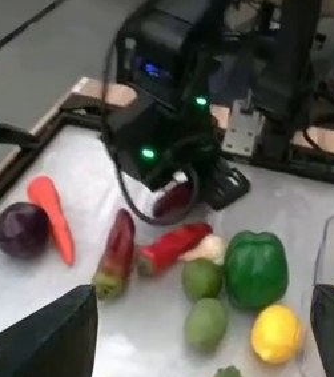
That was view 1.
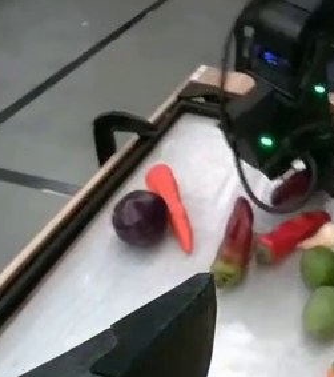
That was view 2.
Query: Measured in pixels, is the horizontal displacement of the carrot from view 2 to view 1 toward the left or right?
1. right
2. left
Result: 2. left
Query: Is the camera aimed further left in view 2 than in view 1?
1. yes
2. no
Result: 1. yes
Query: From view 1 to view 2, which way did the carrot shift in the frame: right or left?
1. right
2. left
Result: 1. right
